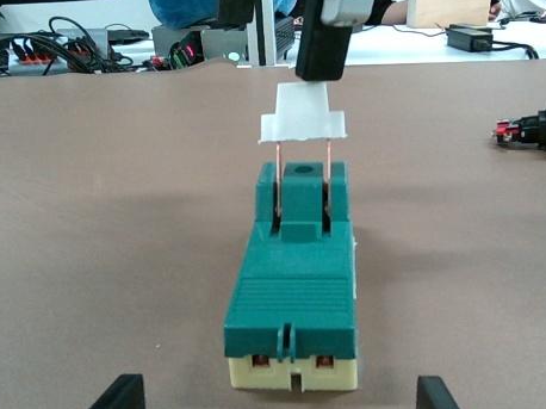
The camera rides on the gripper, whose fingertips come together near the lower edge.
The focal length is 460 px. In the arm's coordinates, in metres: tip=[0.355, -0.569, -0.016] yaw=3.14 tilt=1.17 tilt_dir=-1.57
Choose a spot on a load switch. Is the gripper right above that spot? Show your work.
Load switch: at (292, 282)
Spot straight below the gripper: (279, 401)
Error right in the image ≈ 0.006 m
Error up in the image ≈ 0.022 m
Image right, in the arm's axes = (cos(yaw), sin(yaw)) = (cos(3.14), sin(3.14)) = (-1.000, 0.002)
Image up, in the arm's axes = (-sin(yaw), cos(yaw)) = (-0.002, -1.000)
Move = error right · image right + error up · image up = 0.006 · (-1.000, 0.002) + 0.022 · (-0.002, -1.000) = (-0.006, -0.022) m
Goal = tip + move = (0.355, -0.569) + (-0.006, -0.022) = (0.349, -0.591) m
Length of the move = √((-0.006)² + (-0.022)²) = 0.023 m
Lined up (within 0.02 m)? 0.023 ≥ 0.02, so no
